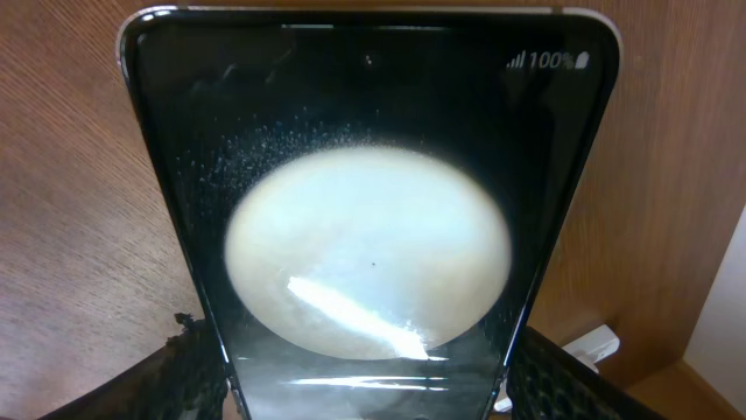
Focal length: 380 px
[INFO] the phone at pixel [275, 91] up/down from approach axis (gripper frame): 0.063 m up.
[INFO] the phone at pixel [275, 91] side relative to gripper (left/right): Left.
